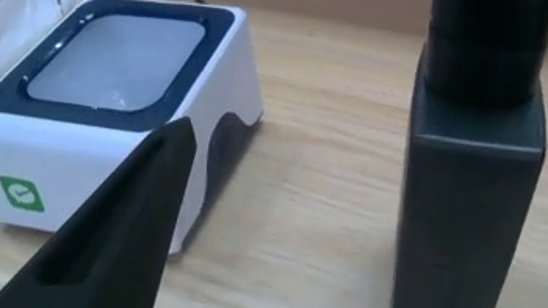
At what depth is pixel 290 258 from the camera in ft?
0.79

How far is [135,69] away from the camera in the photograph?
0.814 feet

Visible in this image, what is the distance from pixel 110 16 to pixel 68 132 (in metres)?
0.09

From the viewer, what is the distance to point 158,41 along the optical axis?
0.857 feet

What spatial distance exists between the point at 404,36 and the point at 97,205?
33.1 centimetres

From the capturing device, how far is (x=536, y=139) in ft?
0.38

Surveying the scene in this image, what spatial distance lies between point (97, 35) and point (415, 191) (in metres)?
0.20

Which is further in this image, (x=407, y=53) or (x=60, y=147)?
(x=407, y=53)

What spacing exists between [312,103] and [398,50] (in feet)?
0.29

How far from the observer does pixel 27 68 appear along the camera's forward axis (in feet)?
0.84

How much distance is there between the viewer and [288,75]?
0.35 meters

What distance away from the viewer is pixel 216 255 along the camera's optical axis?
0.806ft

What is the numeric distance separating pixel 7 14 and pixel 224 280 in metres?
0.24

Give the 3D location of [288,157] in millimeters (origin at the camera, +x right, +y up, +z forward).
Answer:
(9, -2, 290)

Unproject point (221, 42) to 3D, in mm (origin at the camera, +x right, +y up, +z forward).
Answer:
(-24, 53, 252)

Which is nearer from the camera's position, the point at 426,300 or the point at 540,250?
the point at 426,300

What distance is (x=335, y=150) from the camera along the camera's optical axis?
0.952 ft

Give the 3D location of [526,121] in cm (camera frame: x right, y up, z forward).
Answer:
(6.2, 0.8, 11.9)

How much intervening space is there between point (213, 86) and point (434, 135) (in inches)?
5.52

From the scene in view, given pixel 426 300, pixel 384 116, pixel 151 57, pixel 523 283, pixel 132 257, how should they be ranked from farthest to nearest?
1. pixel 384 116
2. pixel 151 57
3. pixel 523 283
4. pixel 426 300
5. pixel 132 257

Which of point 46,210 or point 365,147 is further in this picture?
point 365,147

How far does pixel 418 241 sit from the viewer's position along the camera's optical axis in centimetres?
14.4

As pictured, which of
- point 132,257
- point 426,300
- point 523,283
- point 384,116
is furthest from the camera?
point 384,116
